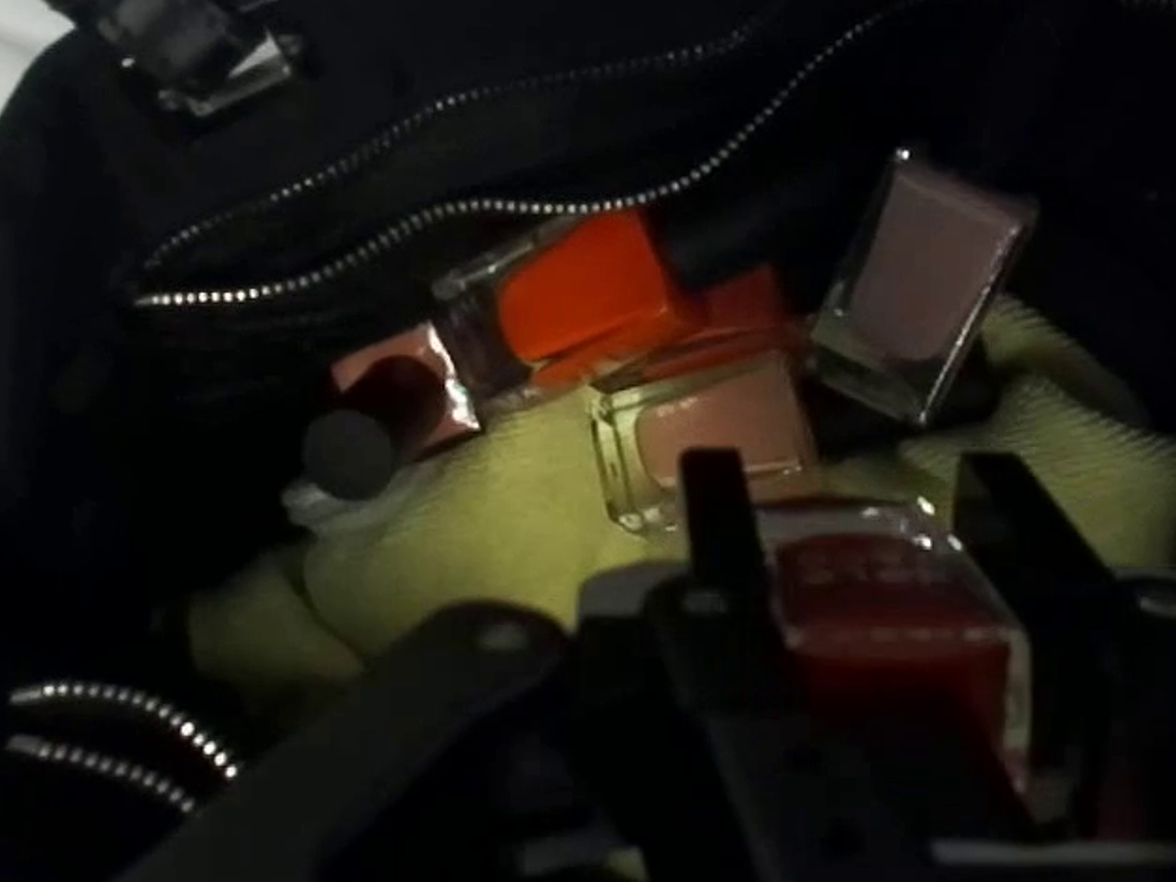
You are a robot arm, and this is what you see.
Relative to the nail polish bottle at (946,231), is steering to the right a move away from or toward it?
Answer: toward
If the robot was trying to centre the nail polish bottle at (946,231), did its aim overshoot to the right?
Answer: no
